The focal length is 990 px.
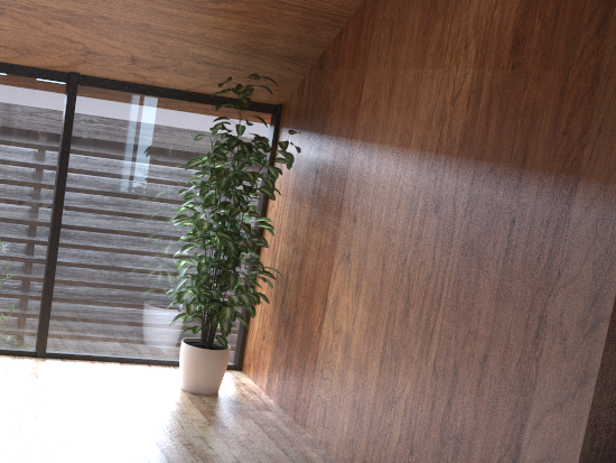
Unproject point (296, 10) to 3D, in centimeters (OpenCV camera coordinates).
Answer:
(-6, -105, 484)

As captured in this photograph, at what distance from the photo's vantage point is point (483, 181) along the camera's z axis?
3.67 meters

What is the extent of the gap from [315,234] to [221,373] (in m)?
0.90

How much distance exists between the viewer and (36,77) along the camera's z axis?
5.14 m

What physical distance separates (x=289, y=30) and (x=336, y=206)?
918 millimetres

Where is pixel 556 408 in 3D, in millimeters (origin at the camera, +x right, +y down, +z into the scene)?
(768, 552, 3140)

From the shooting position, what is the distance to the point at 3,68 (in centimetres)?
507

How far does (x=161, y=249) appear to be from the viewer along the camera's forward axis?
555 centimetres

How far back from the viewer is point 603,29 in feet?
10.4

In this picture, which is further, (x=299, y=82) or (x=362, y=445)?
(x=299, y=82)

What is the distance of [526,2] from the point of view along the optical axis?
3.56 m

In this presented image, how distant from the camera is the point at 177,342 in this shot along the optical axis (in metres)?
5.67

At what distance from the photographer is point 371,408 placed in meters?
4.26

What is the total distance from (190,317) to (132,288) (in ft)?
1.28

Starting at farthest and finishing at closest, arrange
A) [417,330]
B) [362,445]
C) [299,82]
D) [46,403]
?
[299,82]
[46,403]
[362,445]
[417,330]

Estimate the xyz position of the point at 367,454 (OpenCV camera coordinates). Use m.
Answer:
(0.26, 0.95, 4.24)

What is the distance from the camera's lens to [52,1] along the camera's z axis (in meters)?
4.63

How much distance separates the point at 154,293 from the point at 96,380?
68 cm

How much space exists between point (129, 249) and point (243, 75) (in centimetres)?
114

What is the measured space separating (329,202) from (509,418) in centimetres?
182

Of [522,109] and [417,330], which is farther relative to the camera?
[417,330]

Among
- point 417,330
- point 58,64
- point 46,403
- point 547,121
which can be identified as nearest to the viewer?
point 547,121

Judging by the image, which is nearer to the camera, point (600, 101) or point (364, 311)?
point (600, 101)
